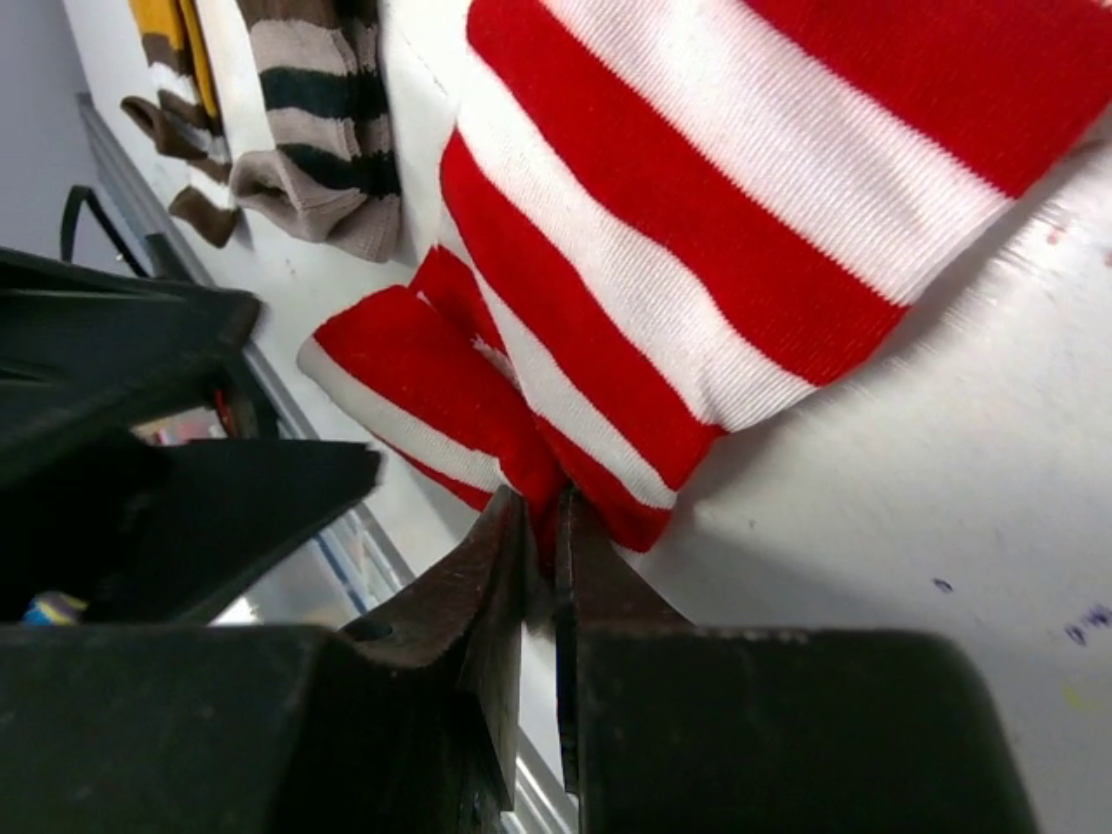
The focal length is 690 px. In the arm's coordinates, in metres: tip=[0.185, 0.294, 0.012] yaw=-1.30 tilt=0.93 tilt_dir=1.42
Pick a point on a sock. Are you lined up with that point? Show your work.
Sock: at (183, 122)
Where the gripper would land if it went straight down: (574, 484)
Offset right in the picture ≈ -0.244 m
Offset up in the picture ≈ 0.052 m
Picture right, in the arm's axes = (cos(yaw), sin(yaw)) = (cos(-1.30), sin(-1.30)) = (0.267, -0.964)
Picture up, in the arm's axes = (-sin(yaw), cos(yaw)) = (0.964, 0.267)
Move = offset right × picture right + offset up × picture up = -0.244 × (0.267, -0.964) + 0.052 × (0.964, 0.267) = (-0.015, 0.249) m
Target = tip + move = (0.185, 0.294) + (-0.015, 0.249) = (0.170, 0.543) m
Length of the move = √((-0.015)² + 0.249²) = 0.249 m
Lined up (within 0.02 m)? 0.249 ≥ 0.02, so no
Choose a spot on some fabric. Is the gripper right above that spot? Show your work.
Fabric: at (325, 186)
Where the gripper would land if it went straight down: (574, 484)
Offset right in the picture ≈ -0.082 m
Offset up in the picture ≈ 0.053 m
Picture right, in the arm's axes = (cos(yaw), sin(yaw)) = (cos(-1.30), sin(-1.30)) = (0.267, -0.964)
Picture up, in the arm's axes = (-sin(yaw), cos(yaw)) = (0.964, 0.267)
Move = offset right × picture right + offset up × picture up = -0.082 × (0.267, -0.964) + 0.053 × (0.964, 0.267) = (0.029, 0.093) m
Target = tip + move = (0.185, 0.294) + (0.029, 0.093) = (0.214, 0.387) m
Length of the move = √(0.029² + 0.093²) = 0.097 m
Lined up (within 0.02 m)? 0.097 ≥ 0.02, so no
